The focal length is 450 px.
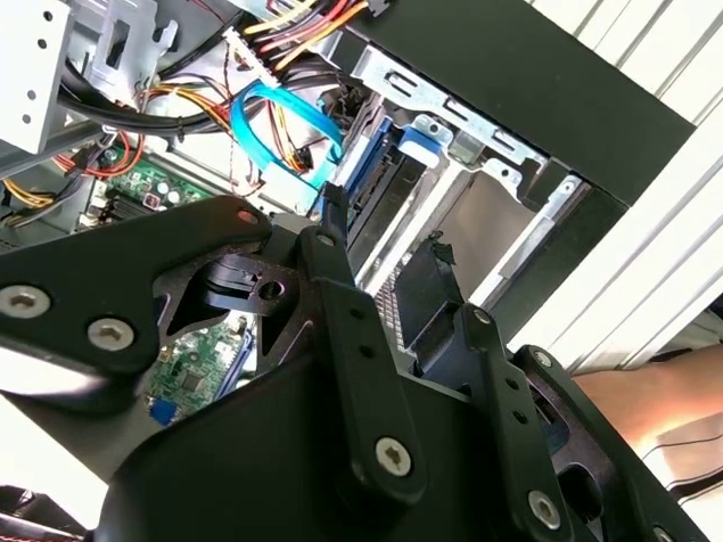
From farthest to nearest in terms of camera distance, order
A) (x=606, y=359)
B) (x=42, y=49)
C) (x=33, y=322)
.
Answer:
(x=606, y=359)
(x=42, y=49)
(x=33, y=322)

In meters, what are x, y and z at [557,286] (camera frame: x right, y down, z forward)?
(0.086, 0.007, 0.199)

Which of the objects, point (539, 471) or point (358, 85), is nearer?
point (539, 471)

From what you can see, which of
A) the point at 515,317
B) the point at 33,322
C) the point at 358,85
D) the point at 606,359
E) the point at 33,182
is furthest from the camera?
the point at 606,359

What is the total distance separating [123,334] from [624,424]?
46.6cm

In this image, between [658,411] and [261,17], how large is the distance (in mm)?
468

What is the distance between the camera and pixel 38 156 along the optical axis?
0.795 feet

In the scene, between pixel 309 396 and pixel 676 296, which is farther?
pixel 676 296

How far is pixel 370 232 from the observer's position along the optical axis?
21.0cm

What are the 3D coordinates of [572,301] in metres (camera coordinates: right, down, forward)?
(0.192, 0.027, 0.410)

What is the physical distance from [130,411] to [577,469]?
0.092 metres

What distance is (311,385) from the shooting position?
0.077 m

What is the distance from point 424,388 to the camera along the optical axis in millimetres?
88

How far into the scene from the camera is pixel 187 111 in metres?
0.307

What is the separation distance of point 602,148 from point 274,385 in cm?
15.8

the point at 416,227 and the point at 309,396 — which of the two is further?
the point at 416,227

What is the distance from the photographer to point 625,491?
0.283ft

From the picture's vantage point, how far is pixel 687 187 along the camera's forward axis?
35.9 cm

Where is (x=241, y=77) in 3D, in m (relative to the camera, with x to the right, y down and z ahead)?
(-0.083, -0.135, 0.312)

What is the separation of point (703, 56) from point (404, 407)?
379 millimetres

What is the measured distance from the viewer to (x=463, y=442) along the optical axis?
3.16 inches

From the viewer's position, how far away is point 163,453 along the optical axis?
2.23 inches

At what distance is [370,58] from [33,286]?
0.135 meters
